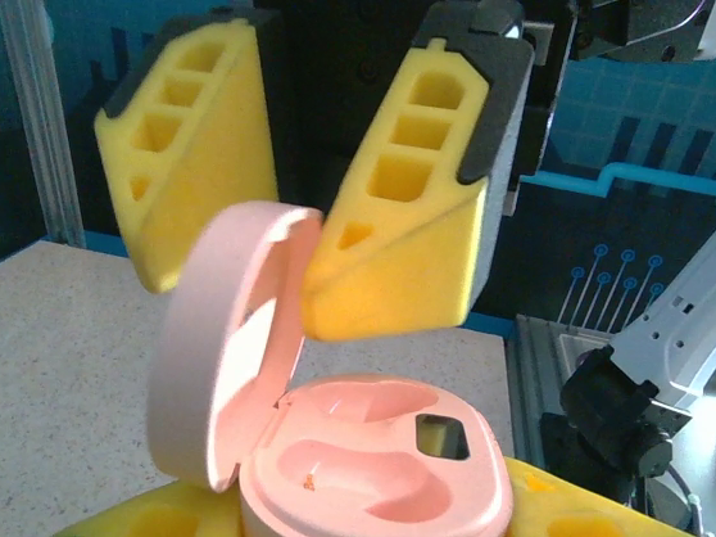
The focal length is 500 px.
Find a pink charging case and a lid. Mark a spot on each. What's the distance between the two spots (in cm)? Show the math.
Pink charging case: pixel (363, 526), depth ≈ 6.0 cm
Lid: pixel (227, 356), depth ≈ 6.1 cm
Gap in the image plane ≈ 2.6 cm
Depth gap = 6.1 − 6.0 = 0.1 cm
Distance = √(gap in the image plane² + depth gap²) = √(2.6² + 0.1²) = 2.6 cm
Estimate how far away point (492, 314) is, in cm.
74.9
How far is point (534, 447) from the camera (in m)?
0.517
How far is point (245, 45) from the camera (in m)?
0.110
